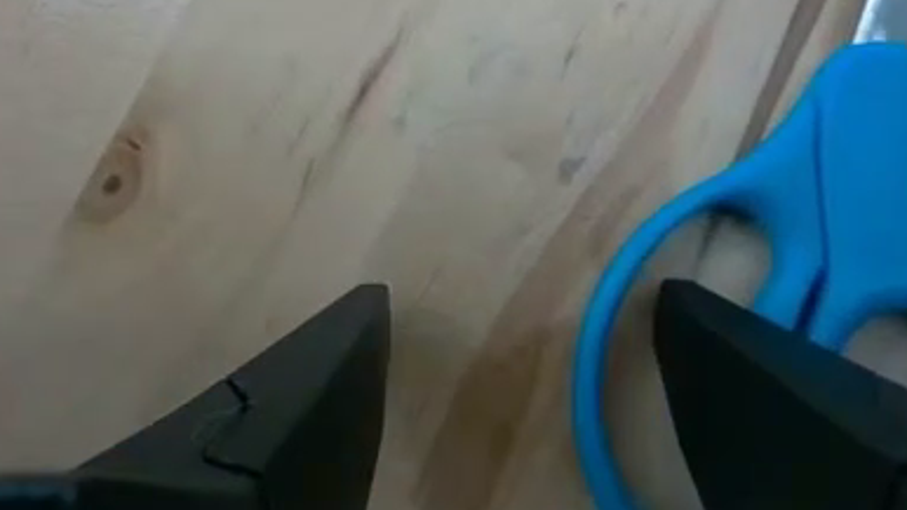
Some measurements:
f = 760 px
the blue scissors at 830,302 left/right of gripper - right
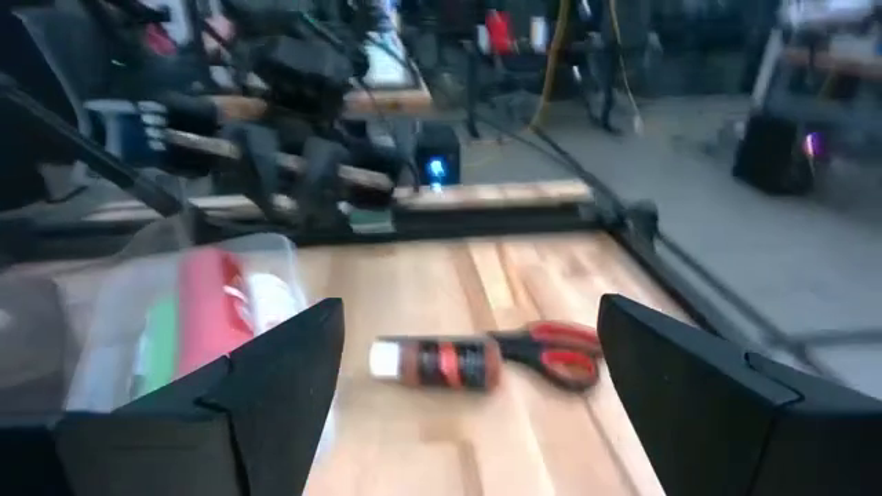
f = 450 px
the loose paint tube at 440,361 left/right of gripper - left
